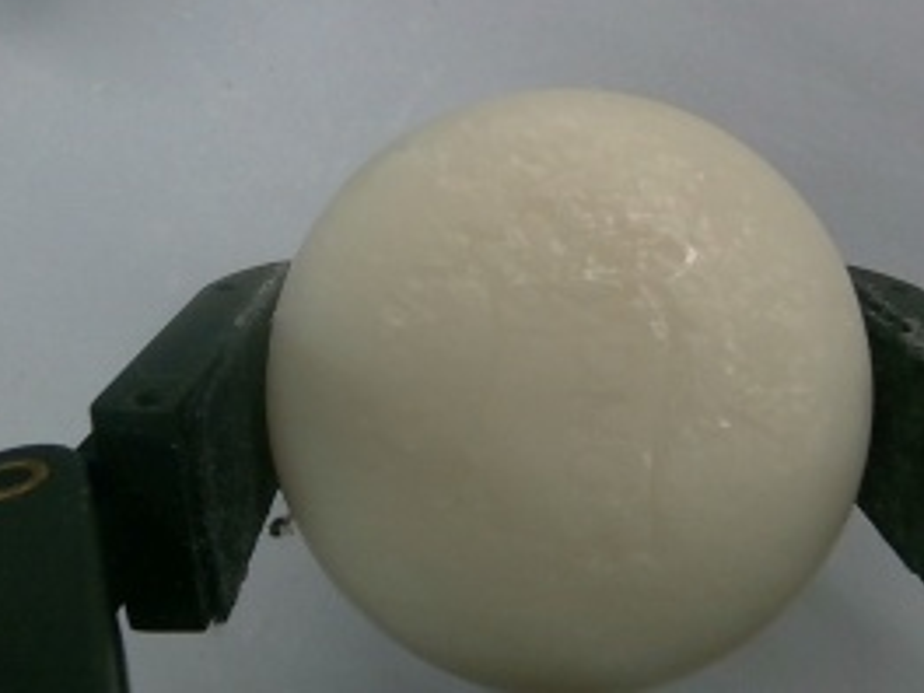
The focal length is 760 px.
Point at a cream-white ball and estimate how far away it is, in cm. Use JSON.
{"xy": [568, 379], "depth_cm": 7.4}
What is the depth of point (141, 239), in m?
0.150
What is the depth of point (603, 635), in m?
0.073
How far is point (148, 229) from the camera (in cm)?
15.1
